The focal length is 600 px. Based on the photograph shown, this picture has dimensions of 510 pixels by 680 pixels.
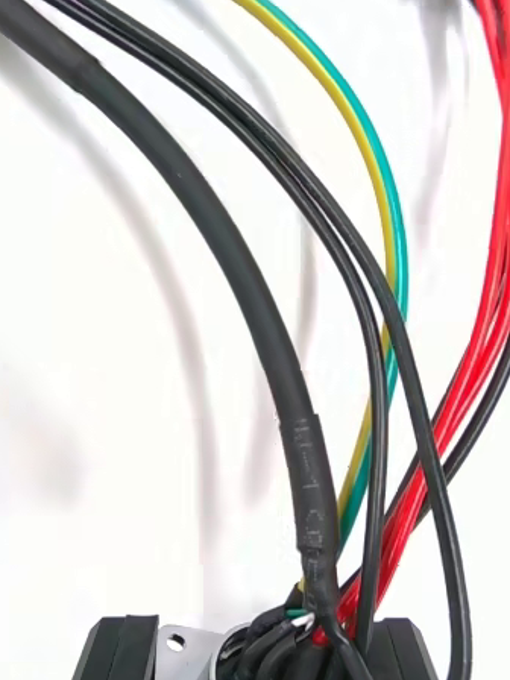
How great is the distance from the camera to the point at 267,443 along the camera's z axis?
0.122 meters

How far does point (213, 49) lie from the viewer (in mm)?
110

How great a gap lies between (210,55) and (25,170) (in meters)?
0.039

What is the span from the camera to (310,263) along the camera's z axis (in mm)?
119

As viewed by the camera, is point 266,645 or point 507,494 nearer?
point 266,645

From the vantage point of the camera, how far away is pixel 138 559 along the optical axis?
0.390 feet

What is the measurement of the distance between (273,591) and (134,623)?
0.147 ft

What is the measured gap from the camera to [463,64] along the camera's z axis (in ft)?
0.383

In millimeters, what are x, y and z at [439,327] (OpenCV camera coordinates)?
(39, -3, 125)

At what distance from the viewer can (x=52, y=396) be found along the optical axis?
110 millimetres

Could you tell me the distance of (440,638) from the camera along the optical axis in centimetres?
13.8

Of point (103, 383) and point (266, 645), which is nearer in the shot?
point (266, 645)

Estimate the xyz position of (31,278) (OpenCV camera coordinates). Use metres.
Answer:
(-0.039, -0.011, 0.106)

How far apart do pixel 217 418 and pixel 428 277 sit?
5.2 cm

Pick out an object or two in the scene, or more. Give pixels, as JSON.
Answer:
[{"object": "wire harness", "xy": [292, 402]}]

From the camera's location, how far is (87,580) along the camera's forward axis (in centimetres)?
11.8

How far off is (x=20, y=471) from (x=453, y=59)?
0.114 m
